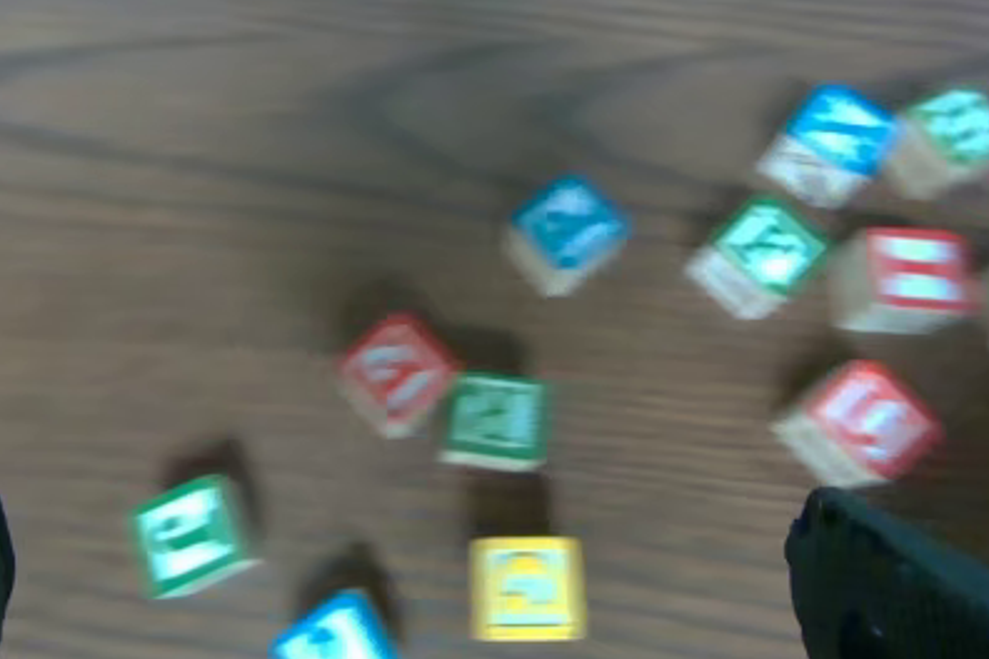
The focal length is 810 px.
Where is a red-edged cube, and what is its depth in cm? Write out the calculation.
Position in the image: (400, 370)
Edges: (360, 412), (434, 338)
Size in the image = sqrt((434 - 360)^2 + (412 - 338)^2) = 105 px
Physical size ≈ 3.6 cm
Depth = focal length * physical size / size in the image = 810 * 3.6 / 105 = 27.8 cm
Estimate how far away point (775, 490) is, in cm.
29.0
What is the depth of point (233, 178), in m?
0.345
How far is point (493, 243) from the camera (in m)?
0.330
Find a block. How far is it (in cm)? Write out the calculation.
Position in the image: (528, 602)
Edges: (473, 589), (583, 589)
Size in the image = 583 - 473 = 110 px
Physical size ≈ 3.4 cm
Depth = focal length * physical size / size in the image = 810 * 3.4 / 110 = 25.0 cm
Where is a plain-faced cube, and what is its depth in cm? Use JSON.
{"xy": [568, 233], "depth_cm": 29.7}
